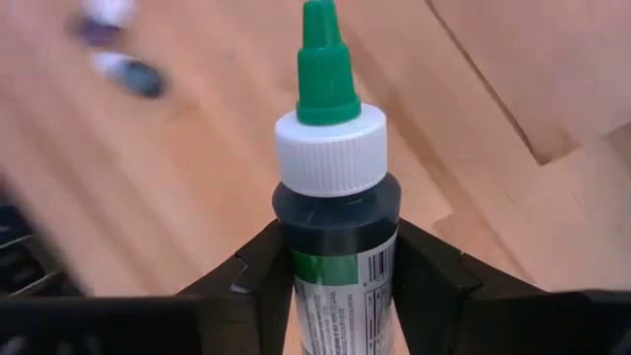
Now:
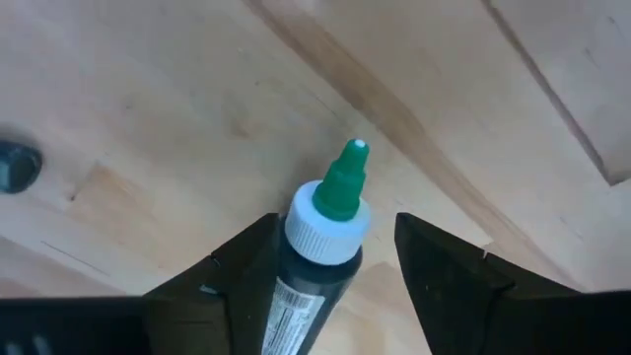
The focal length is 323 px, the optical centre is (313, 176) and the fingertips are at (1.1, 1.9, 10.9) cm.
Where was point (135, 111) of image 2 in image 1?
[226, 61]
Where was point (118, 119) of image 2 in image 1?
[217, 65]
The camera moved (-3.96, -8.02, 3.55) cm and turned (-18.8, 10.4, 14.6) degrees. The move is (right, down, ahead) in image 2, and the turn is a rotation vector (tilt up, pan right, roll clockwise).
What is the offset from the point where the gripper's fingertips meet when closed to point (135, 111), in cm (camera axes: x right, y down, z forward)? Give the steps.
Same point in image 1: (226, 61)
Lens distortion: small
With the camera's turn undone = (226, 61) rotated by (18.8, -10.4, -14.6) degrees = (83, -52)
Disparity in y = -52 - 111 = -163 px
Pixels from centre = -52 - 176 = -228 px
Depth = (focal length × move down - pixels from centre × move ahead) / disparity = (323 × (-8.02) - (-228) × 3.55) / (-163) = (-2590.46 - (-809.4)) / (-163) = -1781.06 / (-163) = 10.9 cm
Right of the camera = (x - centre x) × depth / focal length = (135 - 313) × 10.9 / 323 = -6.0 cm
Down from the camera = (y - centre y) × depth / focal length = (111 - 176) × 10.9 / 323 = -2.2 cm
From the fingertips = (right, down, depth) - fingertips = (-6.0, -2.2, 10.9) - (1.1, 1.9, 10.9) = (-7.1, -4.1, 0.0) cm
Between the fingers? no
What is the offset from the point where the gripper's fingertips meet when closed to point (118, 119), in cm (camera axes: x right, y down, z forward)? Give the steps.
Same point in image 1: (217, 65)
Lens distortion: small
With the camera's turn undone = (217, 65) rotated by (18.8, -10.4, -14.6) degrees = (74, -44)
Disparity in y = -44 - 119 = -163 px
Pixels from centre = -44 - 176 = -220 px
Depth = (focal length × move down - pixels from centre × move ahead) / disparity = (323 × (-8.02) - (-220) × 3.55) / (-163) = (-2590.46 - (-781)) / (-163) = -1809.46 / (-163) = 11.1 cm
Right of the camera = (x - centre x) × depth / focal length = (118 - 313) × 11.1 / 323 = -6.7 cm
Down from the camera = (y - centre y) × depth / focal length = (119 - 176) × 11.1 / 323 = -2.0 cm
From the fingertips = (right, down, depth) - fingertips = (-6.7, -2.0, 11.1) - (1.1, 1.9, 10.9) = (-7.8, -3.9, 0.2) cm
Between the fingers? no
